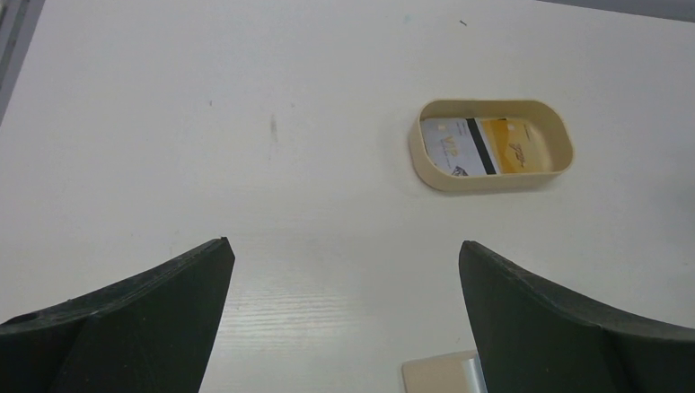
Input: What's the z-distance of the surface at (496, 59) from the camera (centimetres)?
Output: Around 54.2 centimetres.
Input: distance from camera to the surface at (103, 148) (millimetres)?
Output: Approximately 402 millimetres.
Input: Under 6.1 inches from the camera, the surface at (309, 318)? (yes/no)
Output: no
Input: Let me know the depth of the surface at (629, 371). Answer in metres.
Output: Somewhere near 0.054 metres.
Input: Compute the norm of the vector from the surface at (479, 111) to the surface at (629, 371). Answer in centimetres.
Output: It comes to 45.5 centimetres.
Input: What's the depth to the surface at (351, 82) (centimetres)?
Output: Roughly 48.6 centimetres from the viewpoint.
